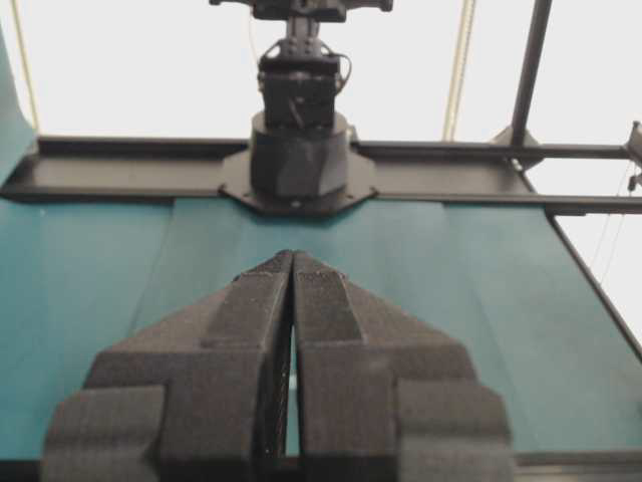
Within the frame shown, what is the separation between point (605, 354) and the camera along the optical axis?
20.41 inches

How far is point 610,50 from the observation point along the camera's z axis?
1061 mm

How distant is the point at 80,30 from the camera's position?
1.001 meters

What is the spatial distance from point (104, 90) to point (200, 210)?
1.500 feet

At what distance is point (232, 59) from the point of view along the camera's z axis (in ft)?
3.349

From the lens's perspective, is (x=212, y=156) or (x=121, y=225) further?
(x=212, y=156)

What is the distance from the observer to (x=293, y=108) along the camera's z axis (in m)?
0.658

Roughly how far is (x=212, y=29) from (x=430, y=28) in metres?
0.347

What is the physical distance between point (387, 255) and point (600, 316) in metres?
0.201

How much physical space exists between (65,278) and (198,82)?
53.7 cm

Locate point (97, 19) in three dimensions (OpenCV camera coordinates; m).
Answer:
(-0.329, -0.338, 0.991)

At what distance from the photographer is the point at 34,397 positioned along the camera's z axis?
46.0 centimetres

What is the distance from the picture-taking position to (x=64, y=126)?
1.090 m

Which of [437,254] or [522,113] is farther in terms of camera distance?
[522,113]

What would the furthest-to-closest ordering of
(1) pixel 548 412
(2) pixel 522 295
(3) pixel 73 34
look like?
1. (3) pixel 73 34
2. (2) pixel 522 295
3. (1) pixel 548 412

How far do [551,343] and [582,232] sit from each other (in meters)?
0.338

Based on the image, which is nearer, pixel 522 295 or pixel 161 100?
pixel 522 295

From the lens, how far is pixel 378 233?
675mm

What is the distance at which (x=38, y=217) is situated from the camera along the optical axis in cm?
69.5

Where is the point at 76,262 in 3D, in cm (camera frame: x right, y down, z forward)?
(-22.5, 2.5, 61.7)

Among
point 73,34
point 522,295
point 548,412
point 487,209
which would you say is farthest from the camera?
point 73,34

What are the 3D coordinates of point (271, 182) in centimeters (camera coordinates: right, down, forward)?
(-4.2, -6.1, 71.1)

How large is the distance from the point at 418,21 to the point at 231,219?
0.526 metres
